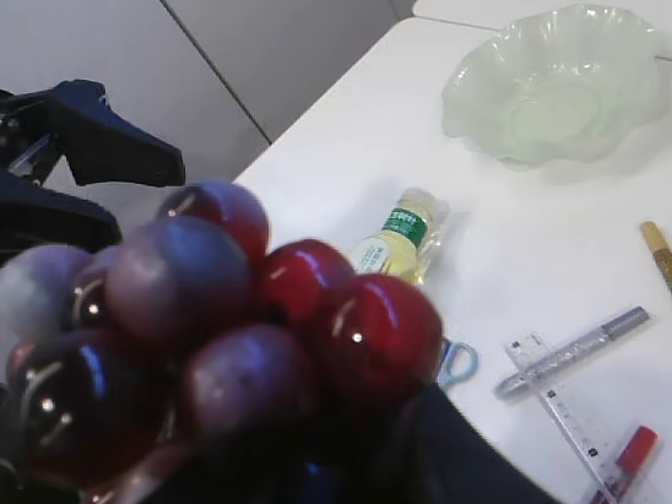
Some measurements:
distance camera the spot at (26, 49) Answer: Around 98 centimetres
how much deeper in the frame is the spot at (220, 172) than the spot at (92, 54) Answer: Around 24 centimetres
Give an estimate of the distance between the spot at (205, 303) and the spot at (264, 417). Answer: Around 2 centimetres
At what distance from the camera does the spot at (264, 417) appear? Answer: Around 8 centimetres
